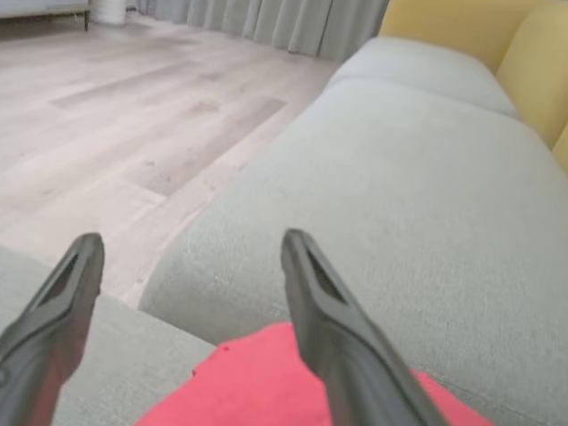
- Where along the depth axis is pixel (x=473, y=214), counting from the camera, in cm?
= 66.5
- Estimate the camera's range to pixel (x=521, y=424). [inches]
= 17.2
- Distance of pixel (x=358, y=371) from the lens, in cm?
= 7.6
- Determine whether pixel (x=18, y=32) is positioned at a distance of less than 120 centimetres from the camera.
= no
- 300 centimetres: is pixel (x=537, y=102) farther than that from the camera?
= no
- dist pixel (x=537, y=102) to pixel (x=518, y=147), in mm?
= 578
